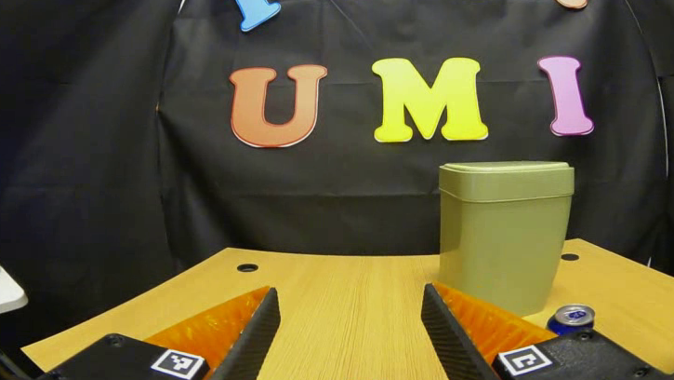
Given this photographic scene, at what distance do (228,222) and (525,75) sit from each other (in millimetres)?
1061

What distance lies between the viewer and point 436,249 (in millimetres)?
788

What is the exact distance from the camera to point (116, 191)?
71.6cm

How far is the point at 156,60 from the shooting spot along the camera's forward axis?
818mm

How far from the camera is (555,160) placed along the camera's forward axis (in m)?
0.72

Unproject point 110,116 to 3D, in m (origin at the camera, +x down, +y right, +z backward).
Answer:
(-0.232, -0.695, -0.684)

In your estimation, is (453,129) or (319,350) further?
(453,129)

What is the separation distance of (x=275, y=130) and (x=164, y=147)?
0.39 m

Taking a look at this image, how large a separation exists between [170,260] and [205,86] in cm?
66.5

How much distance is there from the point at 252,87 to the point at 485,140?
2.353ft

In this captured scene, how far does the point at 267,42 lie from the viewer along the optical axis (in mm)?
828

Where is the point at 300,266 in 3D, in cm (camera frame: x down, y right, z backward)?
(20.8, -8.7, -68.4)

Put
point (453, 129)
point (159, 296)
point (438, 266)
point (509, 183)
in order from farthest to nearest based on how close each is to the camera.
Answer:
point (453, 129), point (438, 266), point (159, 296), point (509, 183)

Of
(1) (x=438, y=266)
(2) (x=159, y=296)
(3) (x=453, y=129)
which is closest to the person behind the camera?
(2) (x=159, y=296)

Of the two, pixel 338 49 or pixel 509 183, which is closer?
pixel 509 183

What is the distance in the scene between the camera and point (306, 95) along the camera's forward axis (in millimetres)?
812

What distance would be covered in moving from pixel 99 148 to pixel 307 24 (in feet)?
2.56

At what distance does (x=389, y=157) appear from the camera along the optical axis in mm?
796

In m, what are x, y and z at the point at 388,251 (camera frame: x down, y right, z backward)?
(0.196, 0.140, -0.799)

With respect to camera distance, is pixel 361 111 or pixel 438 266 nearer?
pixel 438 266

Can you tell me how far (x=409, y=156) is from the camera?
79.2 centimetres

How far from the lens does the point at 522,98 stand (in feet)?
2.46

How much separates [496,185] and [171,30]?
1.20m
